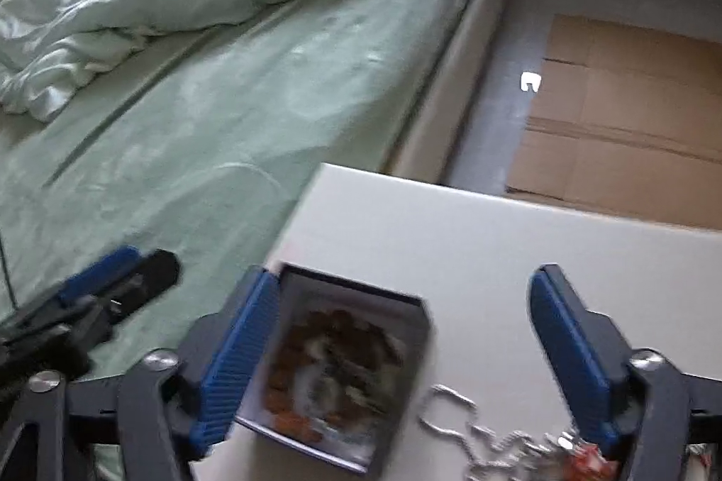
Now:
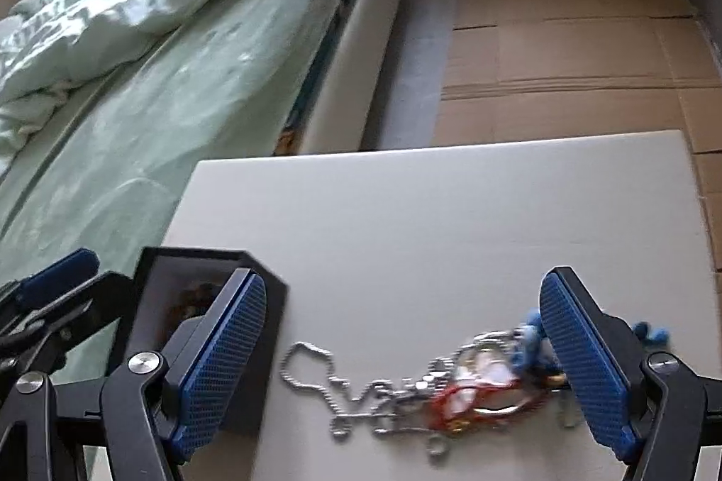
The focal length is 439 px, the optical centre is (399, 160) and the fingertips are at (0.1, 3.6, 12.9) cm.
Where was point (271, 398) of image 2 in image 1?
[403, 439]
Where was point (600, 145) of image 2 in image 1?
out of view
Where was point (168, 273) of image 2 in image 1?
[298, 291]
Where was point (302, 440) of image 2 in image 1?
out of view
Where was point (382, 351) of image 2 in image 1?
[519, 404]
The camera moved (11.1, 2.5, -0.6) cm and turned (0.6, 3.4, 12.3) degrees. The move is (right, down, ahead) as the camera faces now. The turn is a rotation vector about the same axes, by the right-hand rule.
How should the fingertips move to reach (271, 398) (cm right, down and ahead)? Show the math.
Match in image 1: (403, 439)
Lens distortion: too large to triangulate
Estimated depth ≈ 24.7 cm
Right of the camera ≈ -8.4 cm
Down from the camera ≈ 15.6 cm
Offset = (right, down, depth) - fingertips = (-8.4, 15.6, 24.7) - (0.1, 3.6, 12.9) = (-8.5, 12.0, 11.8) cm
If I closed now, would that point be between the fingertips? no
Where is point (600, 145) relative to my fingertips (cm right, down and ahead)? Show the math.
Match in image 1: out of view, so can't triangulate
Estimated depth ≈ 28.7 cm
Right of the camera ≈ 14.2 cm
Down from the camera ≈ -1.0 cm
Offset = (right, down, depth) - fingertips = (14.2, -1.0, 28.7) - (0.1, 3.6, 12.9) = (14.1, -4.6, 15.8) cm
If I closed now, would that point be between the fingertips? no
